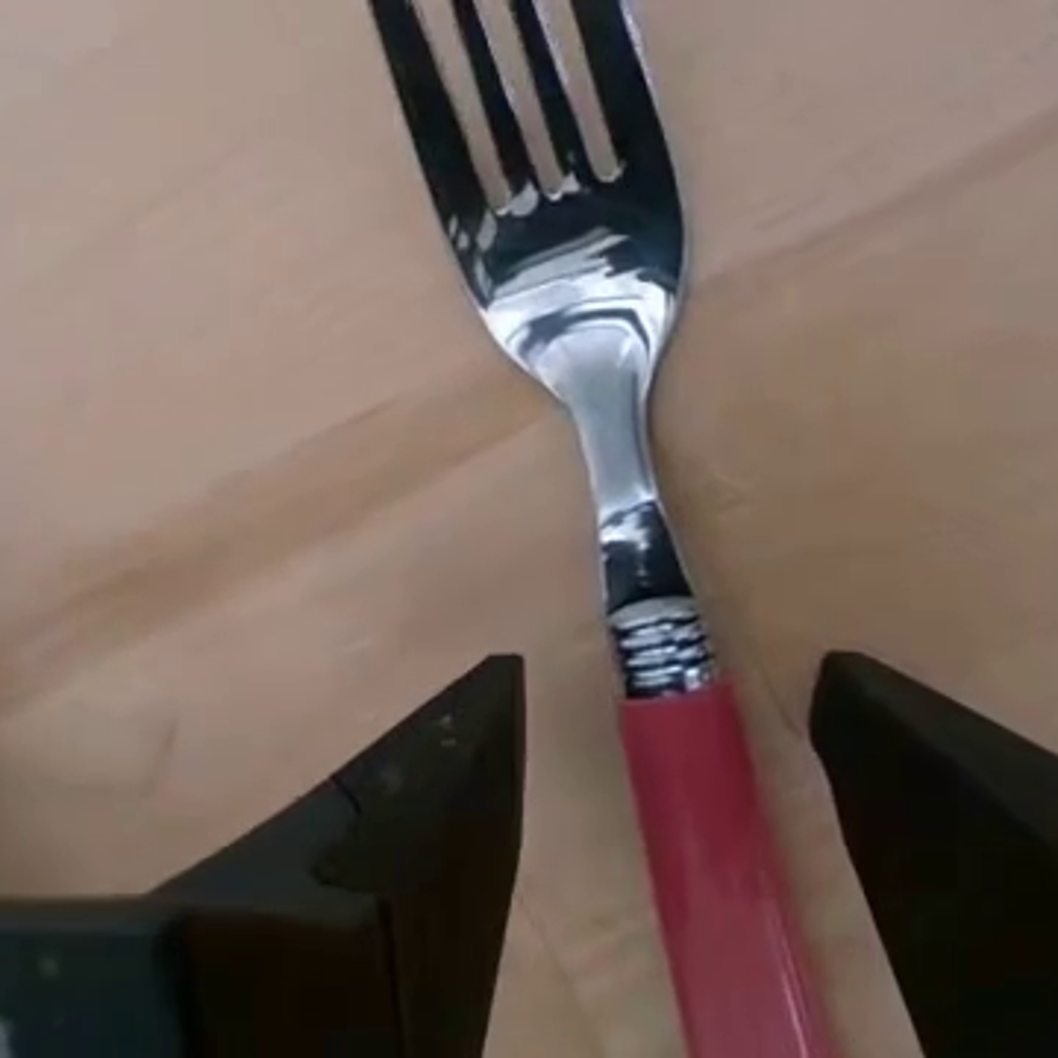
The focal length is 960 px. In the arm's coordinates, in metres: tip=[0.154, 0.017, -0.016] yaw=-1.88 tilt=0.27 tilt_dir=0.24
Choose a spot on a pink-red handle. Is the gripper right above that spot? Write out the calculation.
Pink-red handle: pixel (706, 865)
Spot straight below the gripper: (678, 703)
Offset right in the picture: about 0.004 m
Offset up in the picture: about -0.015 m
Picture right, in the arm's axes = (cos(yaw), sin(yaw)) = (cos(-1.88), sin(-1.88)) = (-0.304, -0.953)
Picture up, in the arm's axes = (-sin(yaw), cos(yaw)) = (0.953, -0.304)
Move = offset right * picture right + offset up * picture up = 0.004 * (-0.304, -0.953) + (-0.015) * (0.953, -0.304) = (-0.016, 0.001) m
Target = tip + move = (0.154, 0.017) + (-0.016, 0.001) = (0.138, 0.018) m
Length of the move = sqrt((-0.016)^2 + 0.001^2) = 0.016 m
Lined up (within 0.02 m)? 0.016 < 0.02, so yes
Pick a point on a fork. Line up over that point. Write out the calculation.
Fork: pixel (583, 265)
Spot straight below the gripper: (678, 703)
Offset right in the picture: about -0.009 m
Offset up in the picture: about 0.049 m
Picture right, in the arm's axes = (cos(yaw), sin(yaw)) = (cos(-1.88), sin(-1.88)) = (-0.304, -0.953)
Picture up, in the arm's axes = (-sin(yaw), cos(yaw)) = (0.953, -0.304)
Move = offset right * picture right + offset up * picture up = -0.009 * (-0.304, -0.953) + 0.049 * (0.953, -0.304) = (0.049, -0.006) m
Target = tip + move = (0.154, 0.017) + (0.049, -0.006) = (0.203, 0.011) m
Length of the move = sqrt(0.049^2 + (-0.006)^2) = 0.049 m
Already lined up (within 0.02 m)? 0.049 >= 0.02, so no
